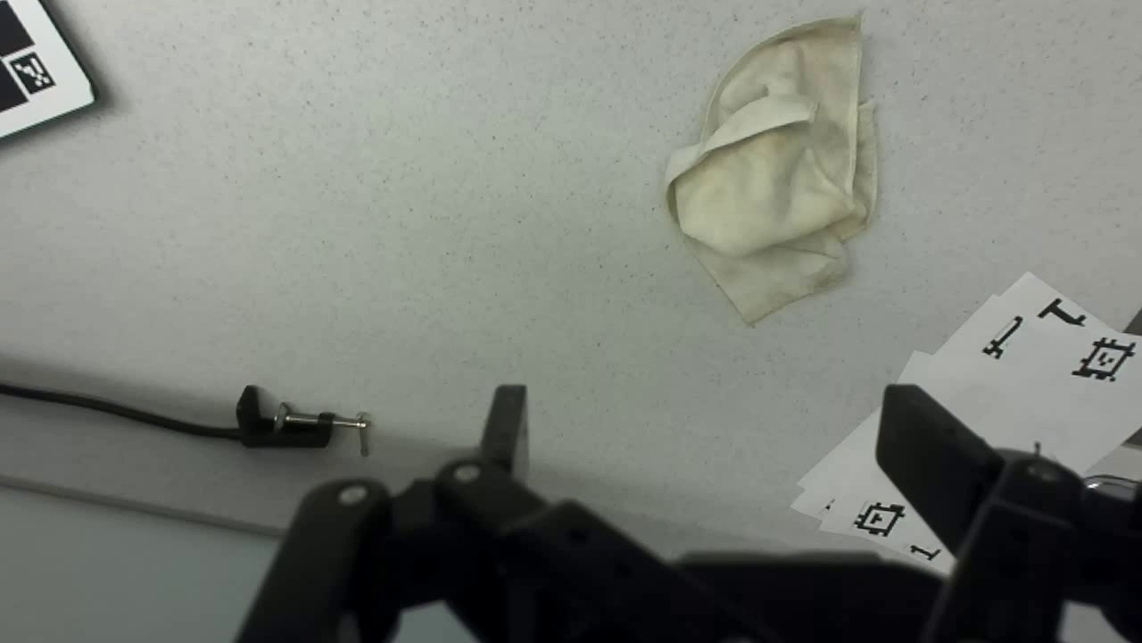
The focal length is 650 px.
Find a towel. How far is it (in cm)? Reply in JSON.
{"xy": [771, 184], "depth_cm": 43.1}
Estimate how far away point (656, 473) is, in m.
0.656
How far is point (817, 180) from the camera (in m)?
0.443
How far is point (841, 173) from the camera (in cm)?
46.0
